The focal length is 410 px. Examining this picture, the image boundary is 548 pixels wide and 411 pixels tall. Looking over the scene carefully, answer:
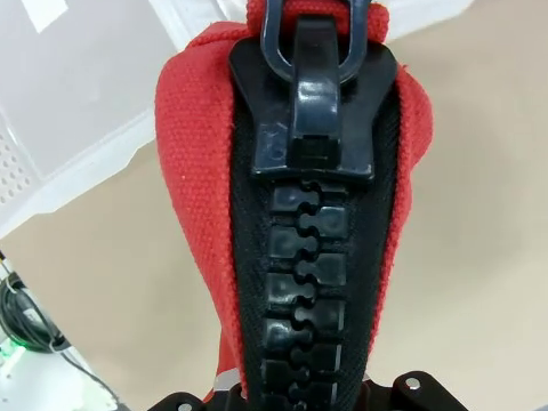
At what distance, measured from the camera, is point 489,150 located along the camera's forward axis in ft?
0.96

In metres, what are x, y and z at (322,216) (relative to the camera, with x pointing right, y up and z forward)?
(0.008, -0.002, 0.064)

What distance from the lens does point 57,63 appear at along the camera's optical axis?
0.29 meters

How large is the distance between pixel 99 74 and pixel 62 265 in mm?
194

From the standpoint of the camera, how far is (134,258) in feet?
1.18

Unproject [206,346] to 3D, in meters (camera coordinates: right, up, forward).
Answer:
(-0.069, -0.141, 0.397)

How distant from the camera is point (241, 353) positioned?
71mm

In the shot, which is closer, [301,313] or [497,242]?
[301,313]

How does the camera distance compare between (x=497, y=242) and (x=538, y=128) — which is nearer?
(x=538, y=128)

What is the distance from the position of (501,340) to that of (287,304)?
0.40 metres

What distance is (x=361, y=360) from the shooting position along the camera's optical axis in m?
0.07

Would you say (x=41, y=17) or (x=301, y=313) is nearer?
(x=301, y=313)

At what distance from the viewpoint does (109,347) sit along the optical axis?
0.41 meters

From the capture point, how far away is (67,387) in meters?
0.58

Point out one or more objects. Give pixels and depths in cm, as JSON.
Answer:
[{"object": "pouch", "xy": [293, 222], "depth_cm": 6.5}]

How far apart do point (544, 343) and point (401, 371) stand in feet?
0.54

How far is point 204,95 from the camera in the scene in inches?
2.92
